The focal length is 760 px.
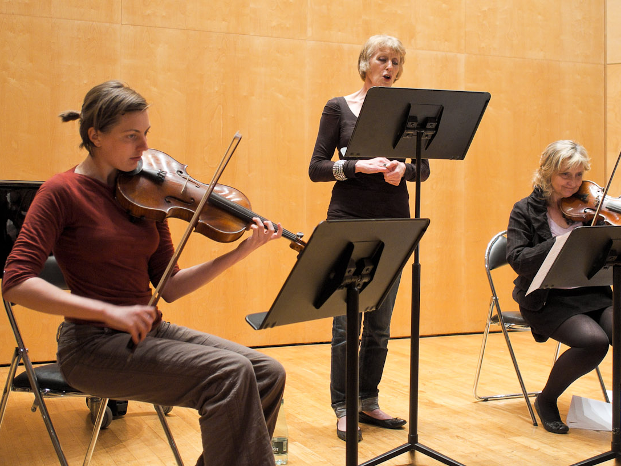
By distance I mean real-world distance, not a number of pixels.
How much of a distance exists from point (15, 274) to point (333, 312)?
717 mm

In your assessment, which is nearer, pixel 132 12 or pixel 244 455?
pixel 244 455

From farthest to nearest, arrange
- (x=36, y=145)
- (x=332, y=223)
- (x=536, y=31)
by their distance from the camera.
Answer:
1. (x=536, y=31)
2. (x=36, y=145)
3. (x=332, y=223)

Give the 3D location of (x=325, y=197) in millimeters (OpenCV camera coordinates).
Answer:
(97, -217, 4695)

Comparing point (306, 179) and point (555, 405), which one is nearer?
point (555, 405)

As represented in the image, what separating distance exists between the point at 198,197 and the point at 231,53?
2524mm

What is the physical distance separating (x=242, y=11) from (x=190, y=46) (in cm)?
38

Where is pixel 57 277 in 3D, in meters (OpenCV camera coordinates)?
(-0.91, 0.16, 2.85)

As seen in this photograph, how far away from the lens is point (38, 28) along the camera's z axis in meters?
4.18

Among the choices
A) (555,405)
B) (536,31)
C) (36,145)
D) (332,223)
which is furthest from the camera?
(536,31)

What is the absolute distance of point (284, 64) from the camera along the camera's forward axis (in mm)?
4596

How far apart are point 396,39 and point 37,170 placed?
91.2 inches

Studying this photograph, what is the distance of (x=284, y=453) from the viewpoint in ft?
8.24

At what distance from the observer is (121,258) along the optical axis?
1884 mm

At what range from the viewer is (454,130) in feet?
7.91

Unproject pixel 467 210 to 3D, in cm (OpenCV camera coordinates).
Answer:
(105, -15, 502)

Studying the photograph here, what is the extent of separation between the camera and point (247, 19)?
4517 millimetres

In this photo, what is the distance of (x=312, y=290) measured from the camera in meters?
1.77

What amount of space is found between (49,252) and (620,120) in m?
4.53

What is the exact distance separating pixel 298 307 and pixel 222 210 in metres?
0.45

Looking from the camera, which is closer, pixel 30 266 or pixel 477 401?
pixel 30 266

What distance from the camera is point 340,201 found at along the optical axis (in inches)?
109

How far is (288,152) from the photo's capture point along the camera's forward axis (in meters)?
4.62
